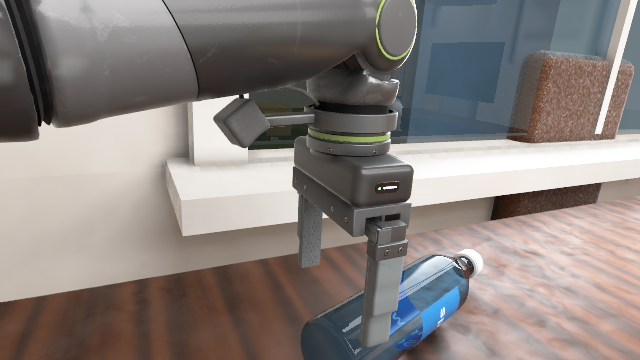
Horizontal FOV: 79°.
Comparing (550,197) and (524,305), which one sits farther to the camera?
(550,197)

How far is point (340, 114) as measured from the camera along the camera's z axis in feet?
0.854

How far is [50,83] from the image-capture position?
14.3 cm

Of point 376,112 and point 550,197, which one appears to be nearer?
point 376,112

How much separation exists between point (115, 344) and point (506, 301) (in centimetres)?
42.4

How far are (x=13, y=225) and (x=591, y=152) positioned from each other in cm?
124.1

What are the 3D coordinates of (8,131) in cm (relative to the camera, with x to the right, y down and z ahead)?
(-11.4, -1.8, 14.3)

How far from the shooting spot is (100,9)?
145 mm

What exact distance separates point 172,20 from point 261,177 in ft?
1.490

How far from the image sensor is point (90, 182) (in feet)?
2.111

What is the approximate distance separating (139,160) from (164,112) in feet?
0.304

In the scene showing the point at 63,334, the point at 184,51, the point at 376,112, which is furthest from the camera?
the point at 63,334

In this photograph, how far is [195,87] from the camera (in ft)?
0.606

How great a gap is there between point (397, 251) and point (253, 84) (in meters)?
0.140

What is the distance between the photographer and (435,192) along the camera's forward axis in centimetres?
68.6

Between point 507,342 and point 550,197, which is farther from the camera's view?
point 550,197

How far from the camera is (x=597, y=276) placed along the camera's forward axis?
0.538 metres

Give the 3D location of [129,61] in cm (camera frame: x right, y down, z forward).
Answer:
(-7.6, -4.7, 15.5)

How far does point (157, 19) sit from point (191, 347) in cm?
30.4

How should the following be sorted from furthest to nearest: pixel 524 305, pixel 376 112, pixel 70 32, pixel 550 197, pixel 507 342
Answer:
pixel 550 197 → pixel 524 305 → pixel 507 342 → pixel 376 112 → pixel 70 32

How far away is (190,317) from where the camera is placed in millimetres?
401

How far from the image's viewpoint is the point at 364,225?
0.259 meters

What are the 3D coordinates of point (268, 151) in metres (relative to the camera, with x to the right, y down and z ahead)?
(-0.098, -0.054, 0.739)
